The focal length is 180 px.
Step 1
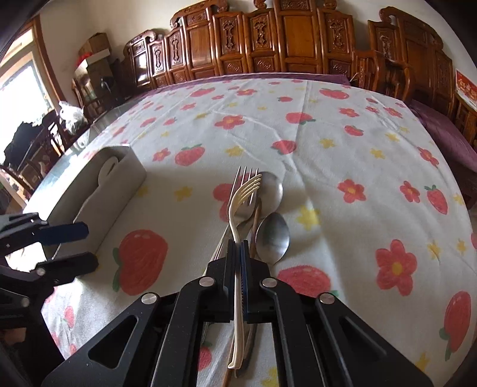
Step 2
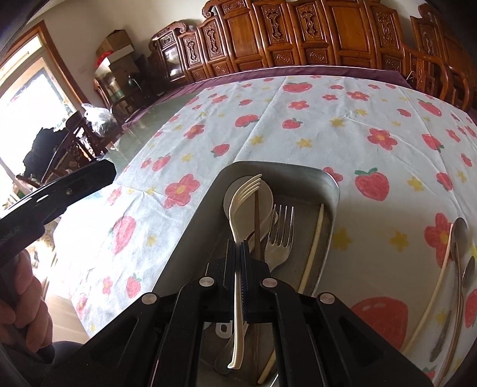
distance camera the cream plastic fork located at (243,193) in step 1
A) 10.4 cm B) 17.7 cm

B

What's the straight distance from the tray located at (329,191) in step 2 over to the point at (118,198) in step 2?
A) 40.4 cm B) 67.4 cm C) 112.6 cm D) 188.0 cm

A

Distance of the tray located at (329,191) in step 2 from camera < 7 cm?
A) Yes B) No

B

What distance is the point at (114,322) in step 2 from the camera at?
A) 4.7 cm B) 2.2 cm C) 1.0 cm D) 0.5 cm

A

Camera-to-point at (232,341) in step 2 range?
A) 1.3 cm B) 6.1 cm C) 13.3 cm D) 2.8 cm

C

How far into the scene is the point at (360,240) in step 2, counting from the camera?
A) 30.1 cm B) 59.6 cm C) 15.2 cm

C

